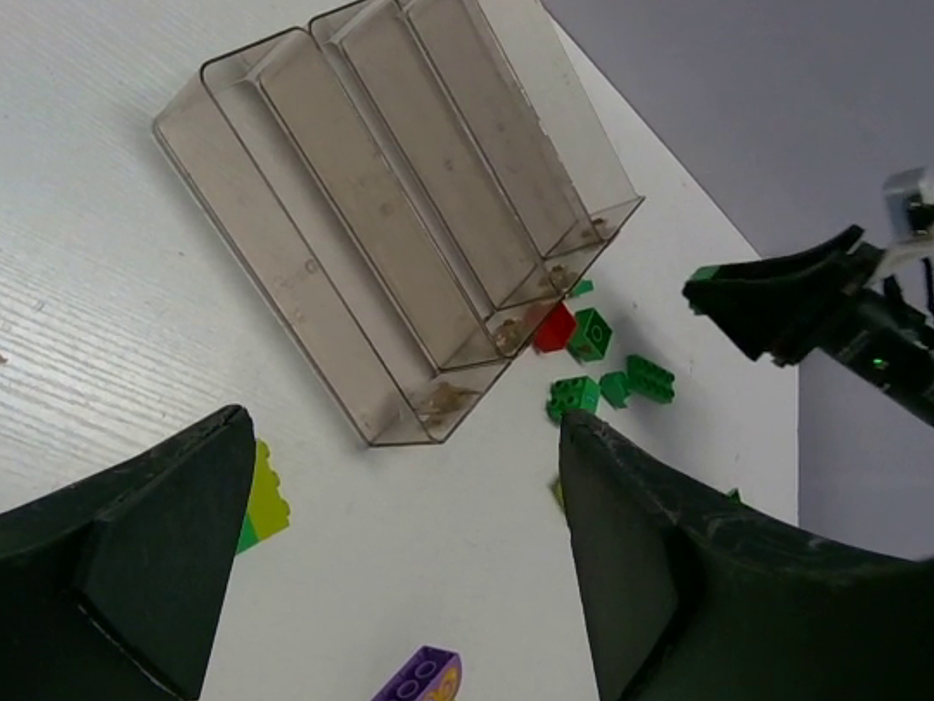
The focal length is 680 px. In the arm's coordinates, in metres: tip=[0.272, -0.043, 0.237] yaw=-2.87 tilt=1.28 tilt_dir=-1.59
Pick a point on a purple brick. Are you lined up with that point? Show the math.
Purple brick: pixel (419, 693)
Spot straight below the gripper: (78, 481)
Gap right in the image ≈ 0.190 m
Gap up in the image ≈ -0.109 m
Image right, in the arm's axes = (cos(yaw), sin(yaw)) = (cos(-2.87), sin(-2.87)) = (-0.963, -0.268)
Image up, in the arm's axes = (-sin(yaw), cos(yaw)) = (0.268, -0.963)
Move = gap right × image right + gap up × image up = 0.190 × (-0.963, -0.268) + (-0.109) × (0.268, -0.963) = (-0.212, 0.054) m
Target = tip + move = (0.272, -0.043) + (-0.212, 0.054) = (0.060, 0.011) m
Distance to move = √((-0.212)² + 0.054²) = 0.219 m
Lined up (within 0.02 m)? 0.219 ≥ 0.02, so no
